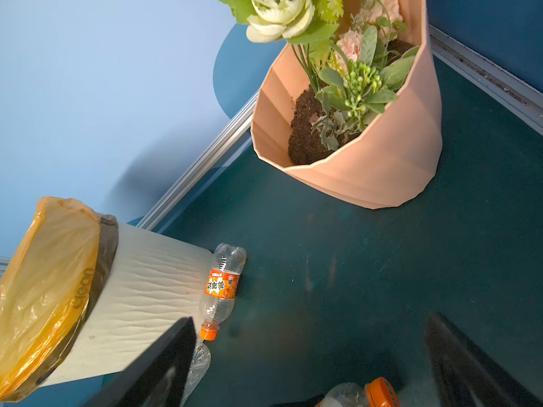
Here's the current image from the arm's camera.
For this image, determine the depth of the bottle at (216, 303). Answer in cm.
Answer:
42.6 cm.
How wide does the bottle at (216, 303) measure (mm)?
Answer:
55 mm.
